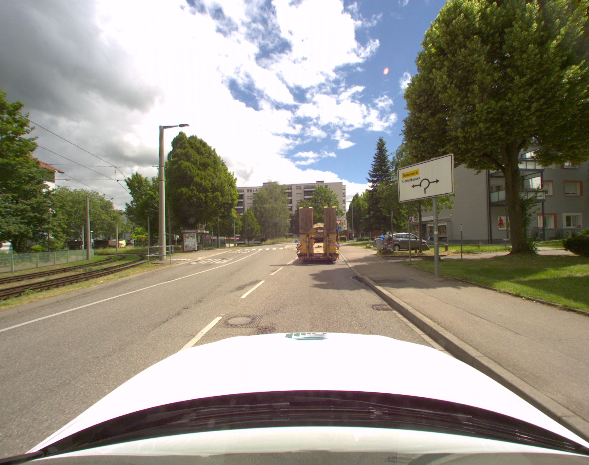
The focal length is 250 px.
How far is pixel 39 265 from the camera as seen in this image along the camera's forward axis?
19.4m

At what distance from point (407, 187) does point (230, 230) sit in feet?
134

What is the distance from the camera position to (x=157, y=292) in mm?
7656

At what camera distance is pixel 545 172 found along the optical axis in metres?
24.5

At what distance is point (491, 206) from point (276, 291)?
2523 centimetres

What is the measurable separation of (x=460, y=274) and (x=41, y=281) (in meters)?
16.5

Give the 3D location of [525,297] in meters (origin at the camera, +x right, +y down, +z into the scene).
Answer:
(4.97, 1.39, 5.28)

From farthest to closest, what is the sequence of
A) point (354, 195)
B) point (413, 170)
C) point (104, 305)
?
point (354, 195)
point (413, 170)
point (104, 305)

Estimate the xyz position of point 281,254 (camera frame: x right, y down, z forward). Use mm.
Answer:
(-1193, 2097, 23823)

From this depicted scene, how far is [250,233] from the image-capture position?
69.6 m

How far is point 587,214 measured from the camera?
82.1 ft

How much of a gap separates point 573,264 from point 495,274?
3.86 m

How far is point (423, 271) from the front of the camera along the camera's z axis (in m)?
9.51

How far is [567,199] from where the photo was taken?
2472 cm

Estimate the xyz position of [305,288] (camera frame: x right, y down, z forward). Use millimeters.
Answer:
(366, 1731, 7908)

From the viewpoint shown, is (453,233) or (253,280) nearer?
(253,280)

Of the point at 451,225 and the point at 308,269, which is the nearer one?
the point at 308,269

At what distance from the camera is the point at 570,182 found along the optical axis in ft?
82.3

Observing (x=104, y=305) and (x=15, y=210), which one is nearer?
(x=104, y=305)

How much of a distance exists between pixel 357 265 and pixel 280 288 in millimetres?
7238

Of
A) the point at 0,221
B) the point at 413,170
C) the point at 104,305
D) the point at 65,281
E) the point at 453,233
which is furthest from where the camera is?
the point at 453,233

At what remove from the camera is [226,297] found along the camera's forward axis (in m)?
6.74

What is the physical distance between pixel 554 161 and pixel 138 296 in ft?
66.5
